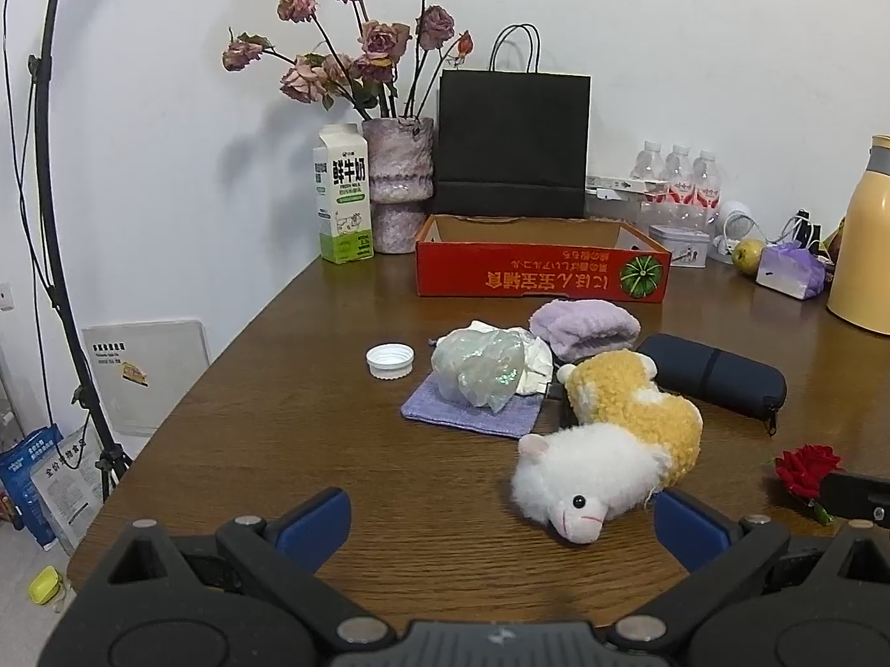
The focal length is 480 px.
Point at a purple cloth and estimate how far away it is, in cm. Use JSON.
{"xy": [471, 412], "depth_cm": 35.1}
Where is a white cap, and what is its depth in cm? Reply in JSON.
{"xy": [391, 361], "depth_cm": 39.7}
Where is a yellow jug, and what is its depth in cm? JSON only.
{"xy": [879, 236], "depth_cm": 52.9}
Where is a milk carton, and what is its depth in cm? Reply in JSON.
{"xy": [343, 198], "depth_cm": 70.6}
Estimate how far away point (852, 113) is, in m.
0.787
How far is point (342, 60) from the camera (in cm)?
64.8
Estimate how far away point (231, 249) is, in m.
0.878
